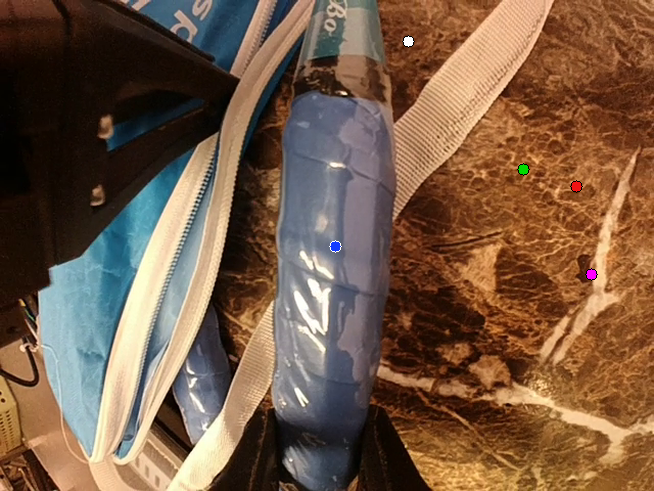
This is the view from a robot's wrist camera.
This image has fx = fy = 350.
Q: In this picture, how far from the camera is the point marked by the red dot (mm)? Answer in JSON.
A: {"result_mm": 82}
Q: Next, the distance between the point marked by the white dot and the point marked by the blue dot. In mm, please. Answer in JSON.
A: {"result_mm": 73}
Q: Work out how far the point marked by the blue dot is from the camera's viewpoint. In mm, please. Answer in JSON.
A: {"result_mm": 77}
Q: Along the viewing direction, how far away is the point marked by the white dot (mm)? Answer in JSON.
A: {"result_mm": 97}
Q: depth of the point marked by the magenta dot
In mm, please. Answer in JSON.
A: {"result_mm": 83}
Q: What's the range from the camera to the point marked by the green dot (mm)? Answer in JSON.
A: {"result_mm": 89}
